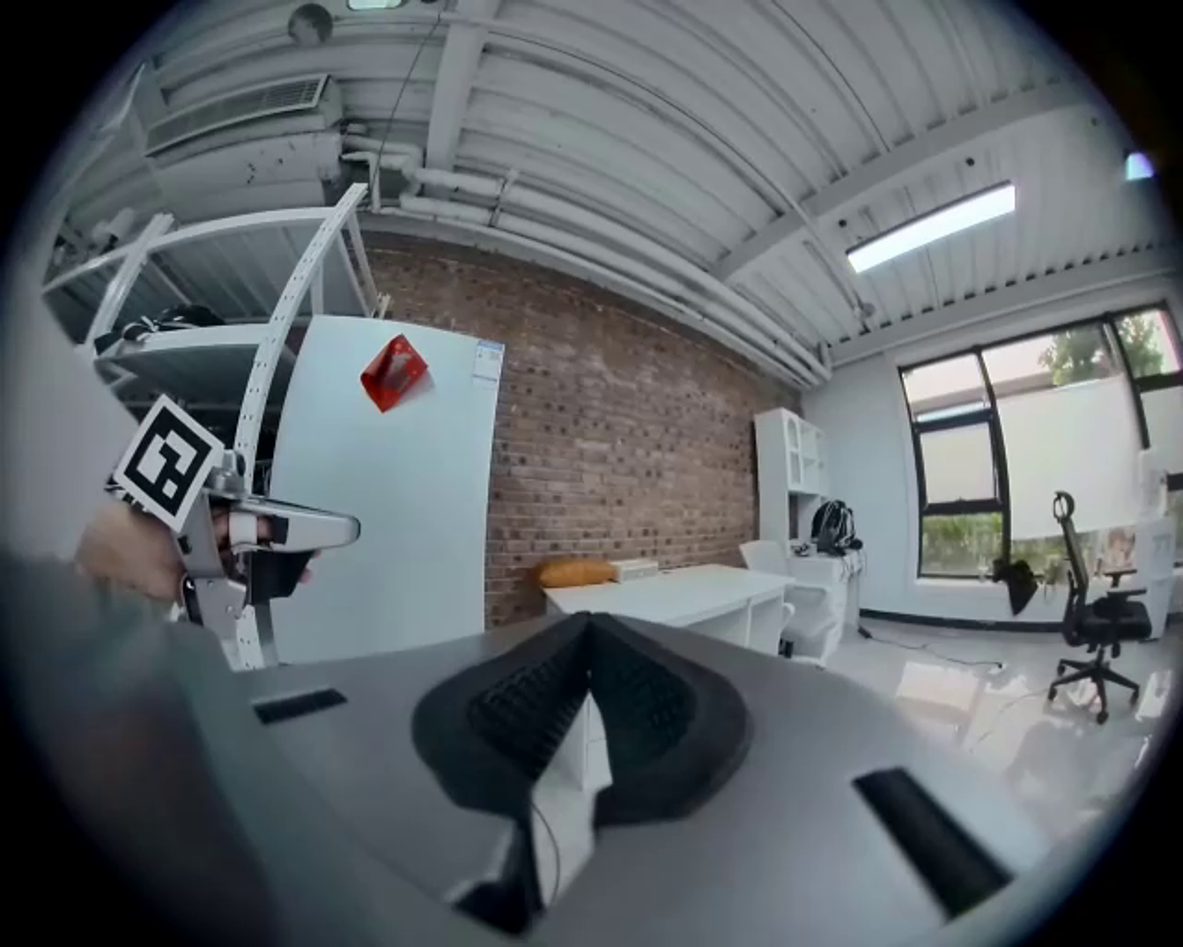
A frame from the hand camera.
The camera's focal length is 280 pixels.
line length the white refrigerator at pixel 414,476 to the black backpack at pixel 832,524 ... 256.5 centimeters.
